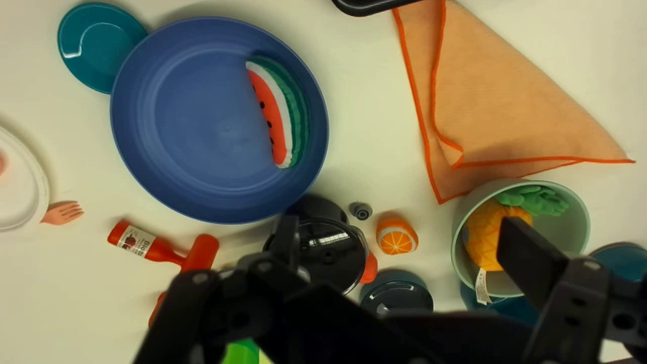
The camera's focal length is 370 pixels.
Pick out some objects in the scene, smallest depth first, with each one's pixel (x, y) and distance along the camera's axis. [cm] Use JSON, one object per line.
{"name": "watermelon slice toy", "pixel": [282, 103], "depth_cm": 40.4}
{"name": "blue plate", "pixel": [95, 40], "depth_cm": 41.0}
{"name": "black pot lid", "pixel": [334, 255], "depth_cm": 45.1}
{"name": "blue plate", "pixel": [188, 123], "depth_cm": 46.1}
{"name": "orange cloth", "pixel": [485, 112], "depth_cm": 47.3}
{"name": "white plate", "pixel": [24, 188], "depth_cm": 48.3}
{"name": "pineapple plush toy", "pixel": [480, 232], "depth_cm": 48.5}
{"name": "red sauce bottle", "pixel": [124, 235], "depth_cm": 49.1}
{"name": "light green bowl", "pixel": [569, 232], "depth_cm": 49.5}
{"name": "toy orange half", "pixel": [395, 236], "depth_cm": 50.6}
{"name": "small gray knob", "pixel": [362, 211], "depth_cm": 52.2}
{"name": "black pot lid", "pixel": [386, 298], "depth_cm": 55.9}

